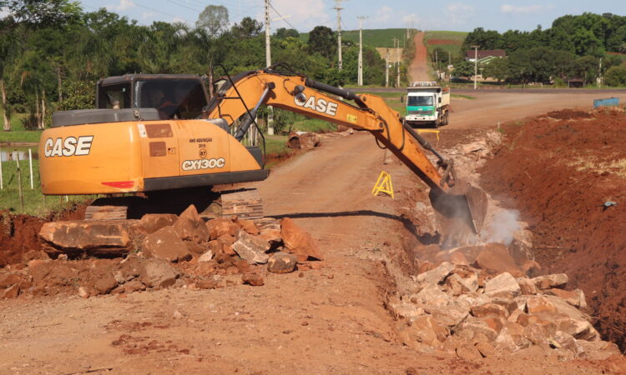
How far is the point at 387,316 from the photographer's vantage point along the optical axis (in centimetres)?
1086

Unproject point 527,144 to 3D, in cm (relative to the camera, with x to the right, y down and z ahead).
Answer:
(1112, -223, 3459)

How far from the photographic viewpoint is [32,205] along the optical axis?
2086cm

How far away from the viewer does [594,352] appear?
11234mm

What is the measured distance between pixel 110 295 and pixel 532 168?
21523 mm

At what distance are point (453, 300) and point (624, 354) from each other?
3100mm

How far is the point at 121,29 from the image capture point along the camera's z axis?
73188 millimetres

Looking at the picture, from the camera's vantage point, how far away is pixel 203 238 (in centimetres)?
1204

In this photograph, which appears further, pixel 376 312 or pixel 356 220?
pixel 356 220

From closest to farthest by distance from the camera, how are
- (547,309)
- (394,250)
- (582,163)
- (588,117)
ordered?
(547,309) < (394,250) < (582,163) < (588,117)

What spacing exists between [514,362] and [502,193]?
18386 mm

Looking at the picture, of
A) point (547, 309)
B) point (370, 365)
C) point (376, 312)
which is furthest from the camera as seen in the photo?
point (547, 309)

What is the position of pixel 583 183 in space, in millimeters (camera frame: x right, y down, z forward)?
(9190, -127, 22594)

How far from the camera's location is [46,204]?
20.4m

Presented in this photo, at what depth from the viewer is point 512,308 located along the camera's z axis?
12.8 meters

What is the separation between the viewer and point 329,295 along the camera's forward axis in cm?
1100

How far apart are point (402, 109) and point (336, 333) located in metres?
50.1

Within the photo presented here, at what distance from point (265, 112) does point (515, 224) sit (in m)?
22.6

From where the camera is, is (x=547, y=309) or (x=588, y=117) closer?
(x=547, y=309)

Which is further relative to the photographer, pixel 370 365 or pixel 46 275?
pixel 46 275

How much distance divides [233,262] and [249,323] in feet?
8.74

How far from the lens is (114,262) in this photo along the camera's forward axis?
37.3ft

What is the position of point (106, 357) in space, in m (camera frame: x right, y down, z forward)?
(-2.45, 2.01, 7.88)
